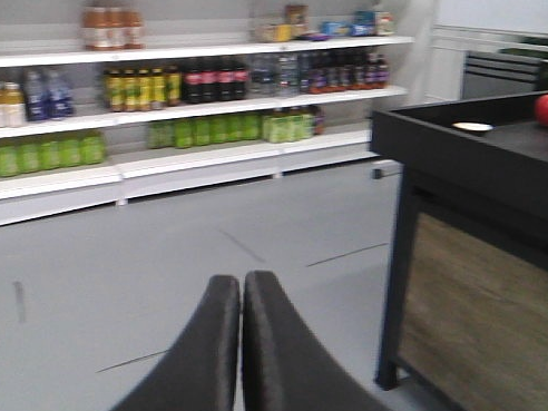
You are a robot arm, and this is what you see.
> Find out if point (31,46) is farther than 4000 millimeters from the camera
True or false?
False.
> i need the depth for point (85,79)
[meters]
2.807 meters.
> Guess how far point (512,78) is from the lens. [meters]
2.609 meters.
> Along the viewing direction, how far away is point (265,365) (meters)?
0.090 meters.
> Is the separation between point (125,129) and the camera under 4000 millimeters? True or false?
True.
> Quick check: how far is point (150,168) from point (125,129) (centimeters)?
39.4 centimeters.
